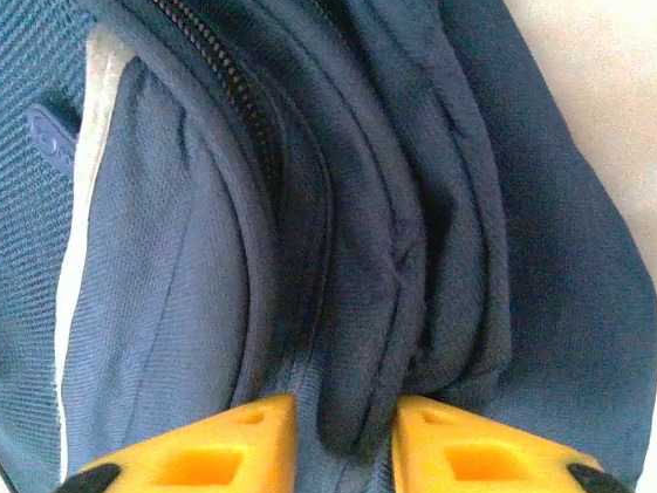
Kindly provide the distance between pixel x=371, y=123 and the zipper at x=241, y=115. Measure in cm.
2.6 cm
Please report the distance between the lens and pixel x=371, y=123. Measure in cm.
9.0 cm
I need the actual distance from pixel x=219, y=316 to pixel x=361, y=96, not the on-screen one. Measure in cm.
5.5 cm
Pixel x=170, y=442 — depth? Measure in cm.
7.1 cm
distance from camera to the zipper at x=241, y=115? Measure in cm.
9.2 cm
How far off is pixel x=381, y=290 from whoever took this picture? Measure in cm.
9.2 cm
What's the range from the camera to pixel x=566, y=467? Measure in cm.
6.2 cm
